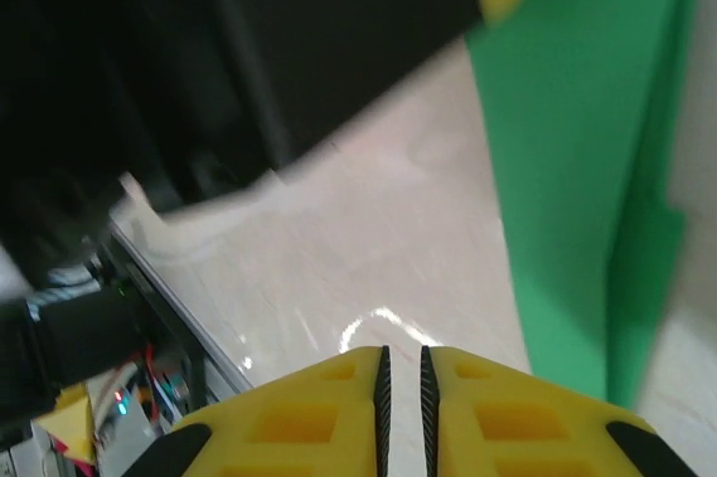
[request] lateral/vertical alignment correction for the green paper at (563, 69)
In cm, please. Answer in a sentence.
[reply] Along its own axes, the gripper should go toward the green paper at (563, 69) by 3.4 cm to the right and 4.8 cm up.
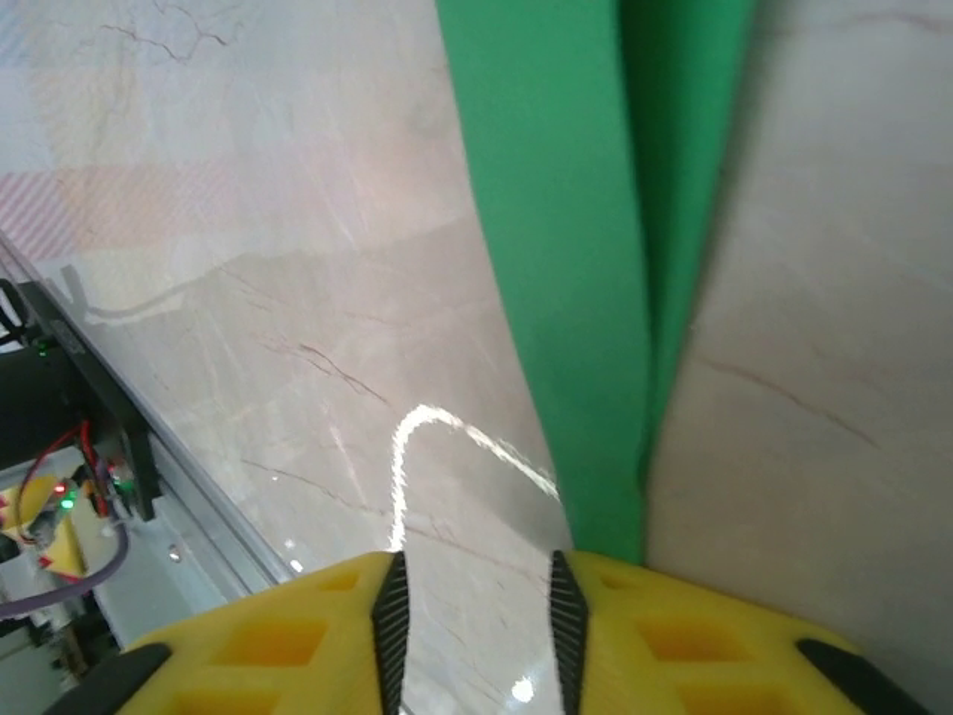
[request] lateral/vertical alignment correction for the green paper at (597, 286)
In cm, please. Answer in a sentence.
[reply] Along its own axes, the gripper should go toward the green paper at (597, 286) by 1.4 cm to the right and 4.9 cm up.
